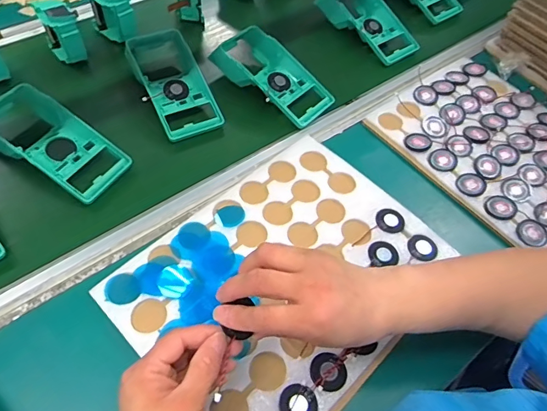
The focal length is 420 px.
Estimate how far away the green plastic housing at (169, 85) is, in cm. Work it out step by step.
Endpoints: (148, 34), (198, 135)
Real span ≈ 16.2 cm
Apparent span = sqrt((198 - 148)^2 + (135 - 34)^2) = 113 px
Distance = focal length * real span / apparent span = 420 * 16.2 / 113 = 60.2 cm
